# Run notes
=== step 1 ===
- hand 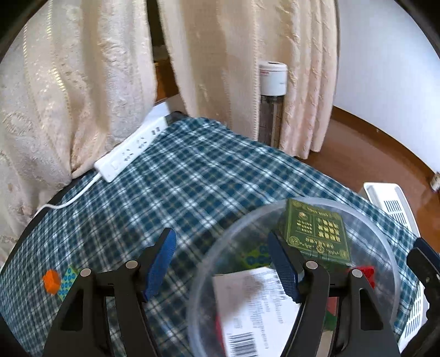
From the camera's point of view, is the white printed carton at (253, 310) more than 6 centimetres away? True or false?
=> true
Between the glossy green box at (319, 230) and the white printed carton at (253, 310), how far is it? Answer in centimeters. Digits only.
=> 8.5
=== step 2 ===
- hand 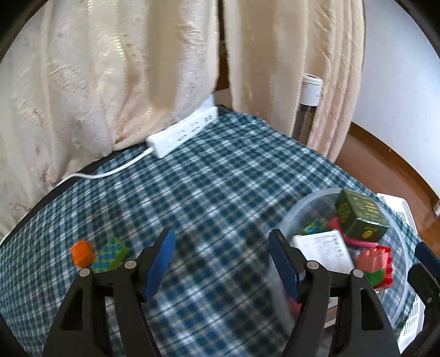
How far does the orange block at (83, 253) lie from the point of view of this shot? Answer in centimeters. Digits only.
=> 16.6
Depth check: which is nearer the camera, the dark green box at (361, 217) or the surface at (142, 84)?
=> dark green box at (361, 217)
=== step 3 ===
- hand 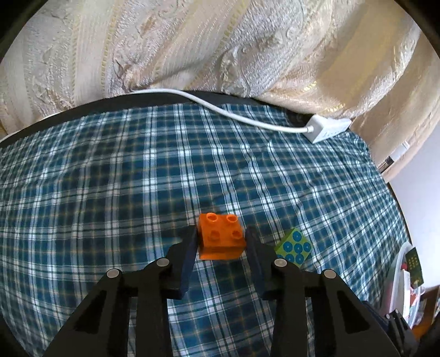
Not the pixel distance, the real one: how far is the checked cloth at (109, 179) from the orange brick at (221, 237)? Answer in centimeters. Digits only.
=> 12.6
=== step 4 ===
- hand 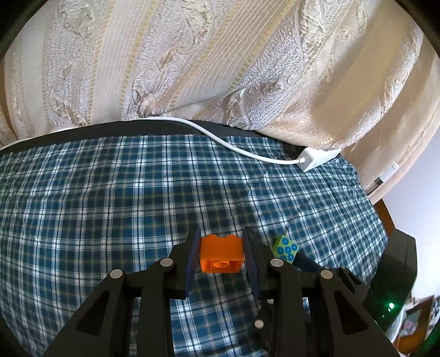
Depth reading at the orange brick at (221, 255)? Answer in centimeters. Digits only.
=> 11.6
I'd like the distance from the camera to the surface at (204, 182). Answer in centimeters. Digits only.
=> 23.2
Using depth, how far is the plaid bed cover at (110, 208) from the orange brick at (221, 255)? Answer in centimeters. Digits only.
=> 14.5
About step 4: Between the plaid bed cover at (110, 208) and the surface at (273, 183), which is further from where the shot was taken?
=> surface at (273, 183)
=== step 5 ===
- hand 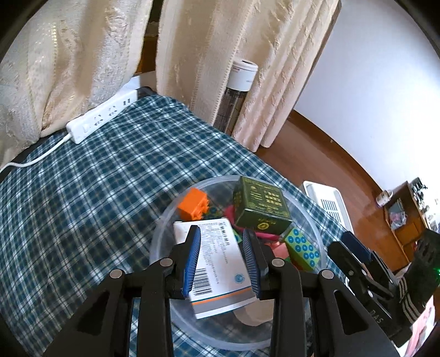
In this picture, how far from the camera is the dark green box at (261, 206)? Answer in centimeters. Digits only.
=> 18.8
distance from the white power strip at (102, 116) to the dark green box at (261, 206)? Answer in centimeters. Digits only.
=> 35.2
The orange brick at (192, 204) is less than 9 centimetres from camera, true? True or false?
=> false
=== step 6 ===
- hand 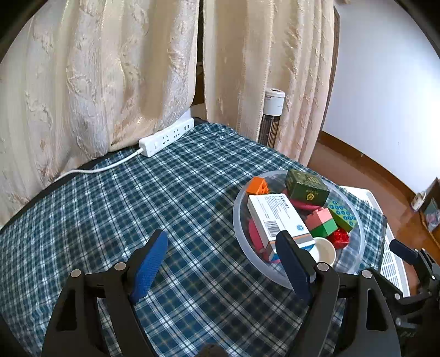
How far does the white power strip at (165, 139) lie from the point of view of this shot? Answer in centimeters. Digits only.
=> 41.6
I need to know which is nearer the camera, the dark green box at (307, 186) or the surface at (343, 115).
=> dark green box at (307, 186)
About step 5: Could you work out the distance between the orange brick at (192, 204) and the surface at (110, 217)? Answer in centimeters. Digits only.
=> 11.8
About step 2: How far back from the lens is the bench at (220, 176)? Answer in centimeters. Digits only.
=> 27.7
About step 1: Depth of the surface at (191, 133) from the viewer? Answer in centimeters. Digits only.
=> 35.3
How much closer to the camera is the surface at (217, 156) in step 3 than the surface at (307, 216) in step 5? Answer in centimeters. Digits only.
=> 3.8
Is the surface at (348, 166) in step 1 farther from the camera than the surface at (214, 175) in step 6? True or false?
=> true
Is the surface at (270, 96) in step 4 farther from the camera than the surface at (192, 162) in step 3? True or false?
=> true
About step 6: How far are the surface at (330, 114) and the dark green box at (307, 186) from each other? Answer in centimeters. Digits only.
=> 248.7
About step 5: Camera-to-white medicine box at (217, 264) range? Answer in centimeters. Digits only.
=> 15.4
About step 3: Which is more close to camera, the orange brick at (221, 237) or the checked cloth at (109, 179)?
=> orange brick
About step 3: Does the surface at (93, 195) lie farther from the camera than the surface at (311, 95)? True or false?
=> false
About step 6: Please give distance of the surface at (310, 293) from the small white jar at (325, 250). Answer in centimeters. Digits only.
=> 18.5
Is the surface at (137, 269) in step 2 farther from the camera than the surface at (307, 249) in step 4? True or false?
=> false
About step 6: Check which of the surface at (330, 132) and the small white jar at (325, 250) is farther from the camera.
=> surface at (330, 132)
